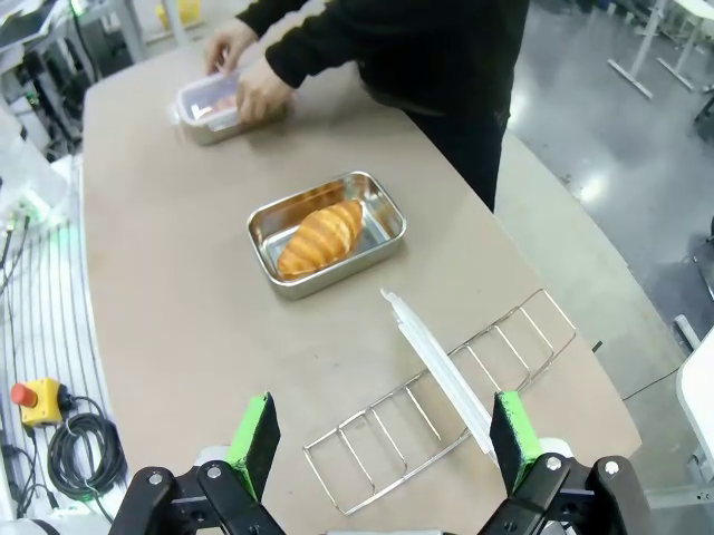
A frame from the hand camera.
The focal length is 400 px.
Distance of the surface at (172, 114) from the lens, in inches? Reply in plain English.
Relative to the camera, the surface at (172, 114) sits at a depth of 27.7 in.

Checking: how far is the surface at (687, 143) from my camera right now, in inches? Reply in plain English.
The camera is separated from the surface at (687, 143) by 78.4 in.

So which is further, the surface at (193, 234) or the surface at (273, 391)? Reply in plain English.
Of the surface at (193, 234) and the surface at (273, 391), the camera is farther from the surface at (193, 234).

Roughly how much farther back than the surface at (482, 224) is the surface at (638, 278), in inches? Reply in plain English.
The additional distance from the camera to the surface at (638, 278), beyond the surface at (482, 224), is 38.0 in.

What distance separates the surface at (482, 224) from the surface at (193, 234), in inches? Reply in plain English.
The distance of the surface at (482, 224) from the surface at (193, 234) is about 16.7 in.

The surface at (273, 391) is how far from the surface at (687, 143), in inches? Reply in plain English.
The real-world distance between the surface at (687, 143) and the surface at (273, 391) is approximately 119.3 in.

